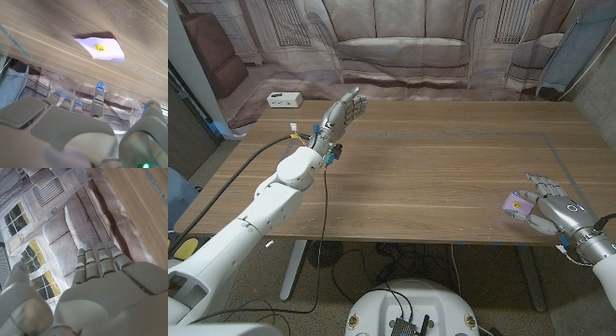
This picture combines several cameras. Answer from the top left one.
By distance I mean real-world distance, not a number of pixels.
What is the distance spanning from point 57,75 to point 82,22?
66.7cm

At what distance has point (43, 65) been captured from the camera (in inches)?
25.07

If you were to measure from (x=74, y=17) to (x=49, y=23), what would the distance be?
54 millimetres

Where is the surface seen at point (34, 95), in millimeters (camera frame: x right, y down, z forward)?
(-338, 74, 737)

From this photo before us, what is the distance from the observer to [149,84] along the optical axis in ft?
1.066

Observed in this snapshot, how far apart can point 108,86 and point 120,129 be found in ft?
1.374

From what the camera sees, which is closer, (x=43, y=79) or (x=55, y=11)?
(x=55, y=11)

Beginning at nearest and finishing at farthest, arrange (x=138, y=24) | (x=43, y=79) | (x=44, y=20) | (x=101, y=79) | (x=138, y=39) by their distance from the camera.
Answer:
(x=138, y=24), (x=138, y=39), (x=44, y=20), (x=101, y=79), (x=43, y=79)

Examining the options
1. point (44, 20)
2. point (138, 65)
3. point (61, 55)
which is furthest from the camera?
point (61, 55)

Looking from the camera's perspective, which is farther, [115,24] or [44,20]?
[44,20]

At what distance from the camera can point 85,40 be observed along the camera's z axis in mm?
179

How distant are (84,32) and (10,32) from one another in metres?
0.211

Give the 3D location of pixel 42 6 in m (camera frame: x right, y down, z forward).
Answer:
(-0.054, -0.093, 0.142)

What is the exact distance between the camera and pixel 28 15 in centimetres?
17.3

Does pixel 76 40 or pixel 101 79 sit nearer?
pixel 76 40

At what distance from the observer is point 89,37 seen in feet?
0.573

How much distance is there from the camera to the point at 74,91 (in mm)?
772

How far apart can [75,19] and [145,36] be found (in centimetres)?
9.5

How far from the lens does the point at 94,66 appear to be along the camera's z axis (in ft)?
1.049

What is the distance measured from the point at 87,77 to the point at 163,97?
1.201ft

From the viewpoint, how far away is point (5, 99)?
66.2 cm

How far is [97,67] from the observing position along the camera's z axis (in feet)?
1.062

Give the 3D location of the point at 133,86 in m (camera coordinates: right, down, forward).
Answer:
(0.204, 0.008, 0.412)
